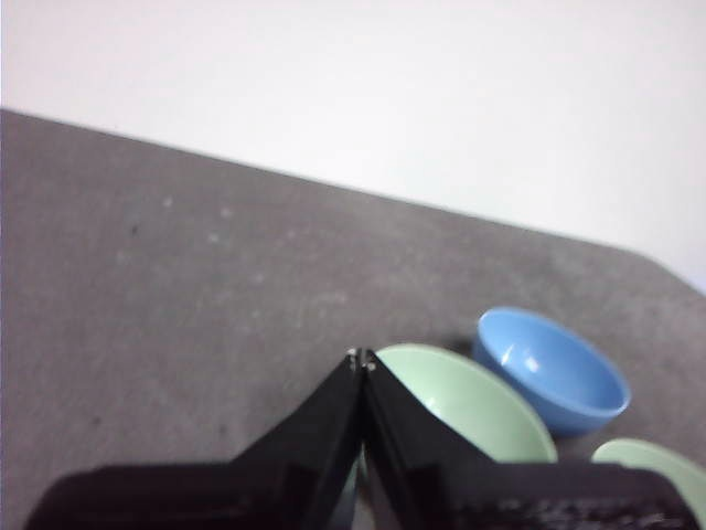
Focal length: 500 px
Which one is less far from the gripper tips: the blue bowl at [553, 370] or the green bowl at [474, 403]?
Measured against the blue bowl at [553, 370] and the green bowl at [474, 403], the gripper tips sit closer to the green bowl.
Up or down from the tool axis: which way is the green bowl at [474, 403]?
In the end effector's frame, pointing straight at the green bowl at [474, 403] requires the gripper to move down.
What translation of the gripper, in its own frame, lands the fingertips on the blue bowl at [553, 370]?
In the gripper frame, the offset from the fingertips to the blue bowl at [553, 370] is 190 mm right, 199 mm down and 315 mm forward.
